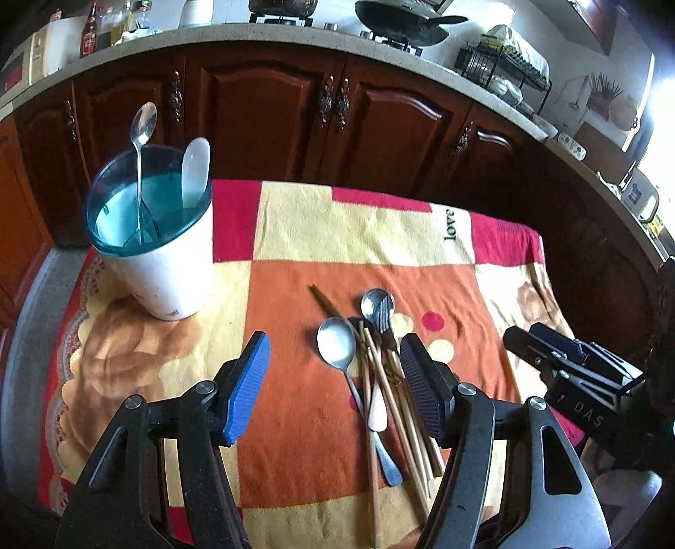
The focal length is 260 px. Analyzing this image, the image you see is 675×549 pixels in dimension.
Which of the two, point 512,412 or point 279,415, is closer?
point 512,412

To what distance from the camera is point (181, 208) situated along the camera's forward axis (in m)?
0.206

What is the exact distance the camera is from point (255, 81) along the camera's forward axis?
48.5 centimetres

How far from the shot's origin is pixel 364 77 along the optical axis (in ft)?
1.682

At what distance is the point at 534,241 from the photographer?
43.8cm

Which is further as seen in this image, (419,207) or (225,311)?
(419,207)

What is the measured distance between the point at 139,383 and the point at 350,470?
0.208m

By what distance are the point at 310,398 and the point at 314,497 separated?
0.094 metres

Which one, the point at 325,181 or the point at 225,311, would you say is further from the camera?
the point at 325,181

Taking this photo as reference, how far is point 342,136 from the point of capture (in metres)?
0.647

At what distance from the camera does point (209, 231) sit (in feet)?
0.670

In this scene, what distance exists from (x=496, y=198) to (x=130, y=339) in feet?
3.825

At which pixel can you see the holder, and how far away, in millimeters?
(169, 271), 173 millimeters

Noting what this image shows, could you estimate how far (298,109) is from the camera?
0.566 metres

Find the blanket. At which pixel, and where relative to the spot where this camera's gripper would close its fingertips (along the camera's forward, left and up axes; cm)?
[295,228], offset (18.9, 4.8, 9.4)

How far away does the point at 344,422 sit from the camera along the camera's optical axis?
20.9 cm

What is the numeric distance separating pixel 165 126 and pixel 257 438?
0.745 m

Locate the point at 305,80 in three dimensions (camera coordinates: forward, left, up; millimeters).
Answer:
(505, 71, 482)

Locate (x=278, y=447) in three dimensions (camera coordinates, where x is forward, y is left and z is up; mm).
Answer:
(182, 47, -144)
